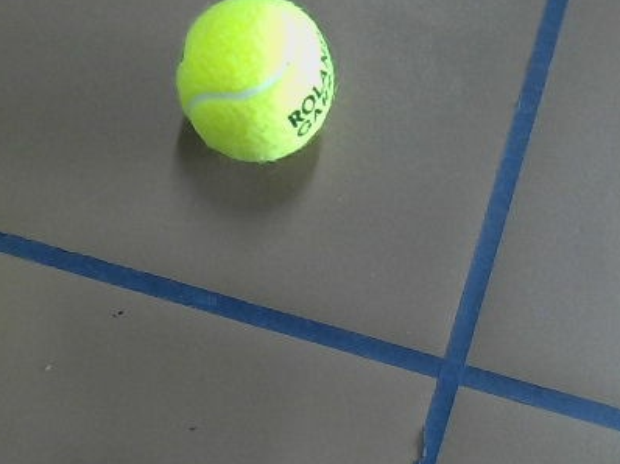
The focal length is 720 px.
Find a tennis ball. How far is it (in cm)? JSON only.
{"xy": [256, 67], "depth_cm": 28.3}
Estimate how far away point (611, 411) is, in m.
0.338
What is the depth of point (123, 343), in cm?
34.3
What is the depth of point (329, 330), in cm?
34.2
